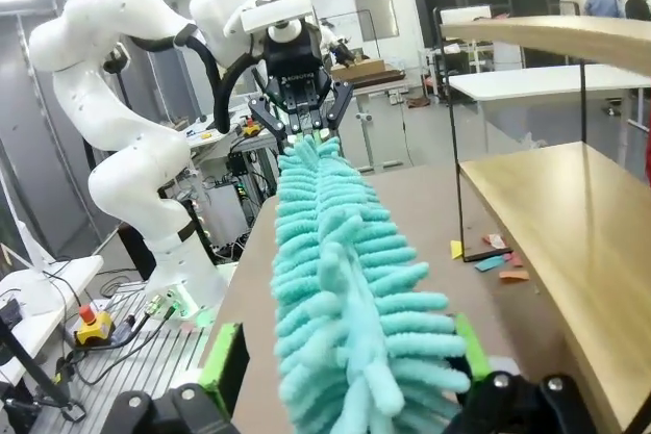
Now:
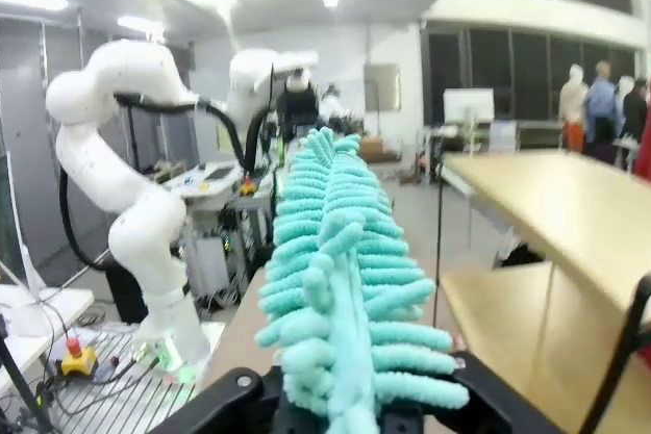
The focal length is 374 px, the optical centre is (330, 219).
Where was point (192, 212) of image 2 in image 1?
[200, 164]
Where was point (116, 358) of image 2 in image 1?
[131, 317]
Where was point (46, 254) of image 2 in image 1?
[65, 237]
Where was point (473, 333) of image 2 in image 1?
[505, 210]
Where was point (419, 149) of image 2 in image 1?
[423, 71]
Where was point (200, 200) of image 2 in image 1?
[205, 149]
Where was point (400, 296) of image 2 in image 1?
moved
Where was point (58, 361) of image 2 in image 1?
[75, 332]
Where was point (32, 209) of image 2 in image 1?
[42, 196]
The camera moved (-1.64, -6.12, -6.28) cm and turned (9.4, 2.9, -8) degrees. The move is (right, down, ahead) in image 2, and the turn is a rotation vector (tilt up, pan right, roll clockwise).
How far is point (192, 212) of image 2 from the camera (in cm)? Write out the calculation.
Same point in image 1: (200, 164)
Lens distortion: too large to triangulate
Estimated depth ≈ 244.7 cm
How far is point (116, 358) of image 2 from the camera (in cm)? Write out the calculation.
Same point in image 1: (131, 317)
Lens distortion: too large to triangulate
Estimated depth ≈ 81.4 cm
